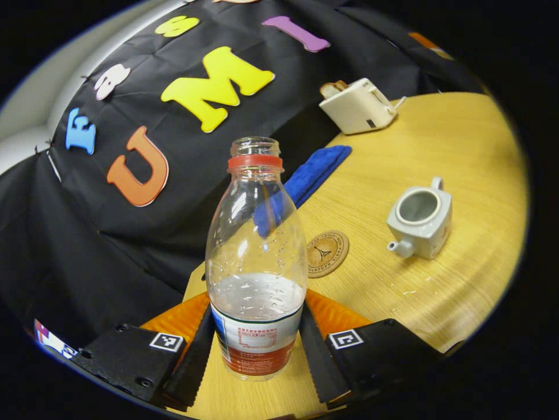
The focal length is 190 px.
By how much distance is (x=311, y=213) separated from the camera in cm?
38.9

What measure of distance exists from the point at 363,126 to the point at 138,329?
2.030ft

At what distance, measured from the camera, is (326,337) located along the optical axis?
0.066m

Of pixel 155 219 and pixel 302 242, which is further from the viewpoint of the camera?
pixel 155 219

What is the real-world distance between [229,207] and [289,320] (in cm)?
7.7

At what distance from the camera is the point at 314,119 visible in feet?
1.829

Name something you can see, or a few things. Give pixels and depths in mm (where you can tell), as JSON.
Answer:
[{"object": "round coaster", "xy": [327, 252], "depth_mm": 260}, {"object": "pale teapot", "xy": [420, 217]}, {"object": "clear water bottle", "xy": [256, 245]}, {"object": "folded blue towel", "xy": [307, 176], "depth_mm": 502}, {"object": "white toaster", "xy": [355, 106], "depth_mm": 401}, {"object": "wooden table", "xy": [445, 139]}]

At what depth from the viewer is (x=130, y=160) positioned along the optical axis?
0.502m

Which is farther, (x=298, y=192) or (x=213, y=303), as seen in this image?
(x=298, y=192)

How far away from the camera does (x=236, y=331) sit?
79mm

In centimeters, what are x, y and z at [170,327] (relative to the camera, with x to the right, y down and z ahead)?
(-5.6, 7.2, 6.8)

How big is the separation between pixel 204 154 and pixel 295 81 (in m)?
0.425

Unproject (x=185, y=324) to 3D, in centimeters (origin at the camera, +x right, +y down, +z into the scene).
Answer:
(-4.9, 7.1, 7.4)

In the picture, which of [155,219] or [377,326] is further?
[155,219]

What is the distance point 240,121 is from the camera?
0.515 meters

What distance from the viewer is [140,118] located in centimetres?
45.8

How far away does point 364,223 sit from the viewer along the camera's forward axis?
26.2cm

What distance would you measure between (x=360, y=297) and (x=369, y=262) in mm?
53
